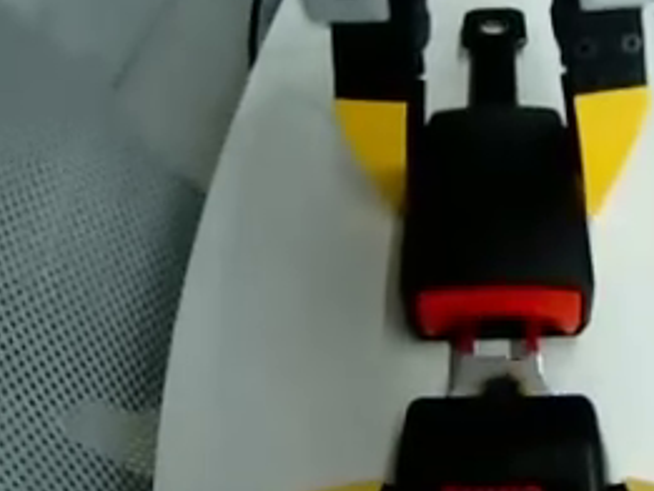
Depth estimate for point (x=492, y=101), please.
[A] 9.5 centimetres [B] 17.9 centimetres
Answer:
[B] 17.9 centimetres
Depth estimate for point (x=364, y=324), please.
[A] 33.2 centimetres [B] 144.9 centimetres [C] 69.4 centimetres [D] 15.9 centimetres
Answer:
[D] 15.9 centimetres
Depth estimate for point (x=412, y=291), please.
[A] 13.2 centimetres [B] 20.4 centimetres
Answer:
[A] 13.2 centimetres
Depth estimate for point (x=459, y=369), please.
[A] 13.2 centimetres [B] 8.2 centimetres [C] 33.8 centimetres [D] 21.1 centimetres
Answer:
[A] 13.2 centimetres
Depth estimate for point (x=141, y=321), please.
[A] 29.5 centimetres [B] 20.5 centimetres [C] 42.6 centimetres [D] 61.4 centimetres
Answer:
[B] 20.5 centimetres
